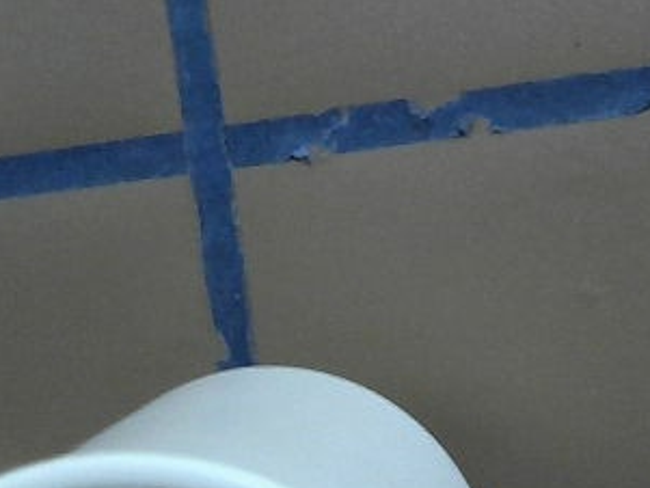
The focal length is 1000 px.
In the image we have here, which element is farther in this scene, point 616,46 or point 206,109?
point 206,109

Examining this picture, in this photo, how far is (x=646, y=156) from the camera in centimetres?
20.0

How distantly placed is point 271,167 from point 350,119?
21 mm

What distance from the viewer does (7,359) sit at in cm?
24.1

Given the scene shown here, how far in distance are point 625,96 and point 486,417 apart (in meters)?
0.074

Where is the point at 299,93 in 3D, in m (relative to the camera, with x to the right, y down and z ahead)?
(-0.006, -0.033, 0.217)

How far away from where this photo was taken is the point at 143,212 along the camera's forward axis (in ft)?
0.750

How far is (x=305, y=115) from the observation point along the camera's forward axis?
21.7cm

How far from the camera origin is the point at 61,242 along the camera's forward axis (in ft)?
0.768

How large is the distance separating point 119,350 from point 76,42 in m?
0.071

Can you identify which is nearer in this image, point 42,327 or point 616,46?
point 616,46

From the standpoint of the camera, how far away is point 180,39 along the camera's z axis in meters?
0.222

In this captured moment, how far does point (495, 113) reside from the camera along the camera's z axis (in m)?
0.206

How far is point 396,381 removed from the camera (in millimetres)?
219

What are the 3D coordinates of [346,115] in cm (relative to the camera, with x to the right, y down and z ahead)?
(0.5, -2.8, 21.4)

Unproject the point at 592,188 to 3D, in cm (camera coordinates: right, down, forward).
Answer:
(5.5, -1.1, 20.3)

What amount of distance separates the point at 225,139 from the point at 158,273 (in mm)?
34

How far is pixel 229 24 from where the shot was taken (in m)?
0.219

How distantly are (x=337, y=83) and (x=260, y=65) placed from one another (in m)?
0.018

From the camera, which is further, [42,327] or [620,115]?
[42,327]

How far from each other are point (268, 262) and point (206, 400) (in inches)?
1.52
